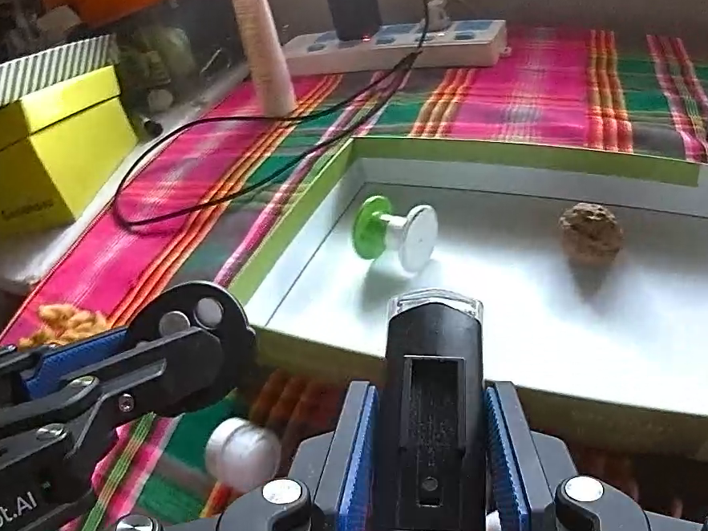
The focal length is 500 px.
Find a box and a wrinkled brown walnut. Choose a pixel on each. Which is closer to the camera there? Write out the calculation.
Box: at (30, 163), depth ≈ 32.4 cm
Wrinkled brown walnut: at (591, 232), depth ≈ 21.5 cm
Comparison: 21.5 < 32.4
Closer to the camera: wrinkled brown walnut
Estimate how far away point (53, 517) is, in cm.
6.9
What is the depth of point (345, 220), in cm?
28.6
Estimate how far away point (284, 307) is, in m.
0.244
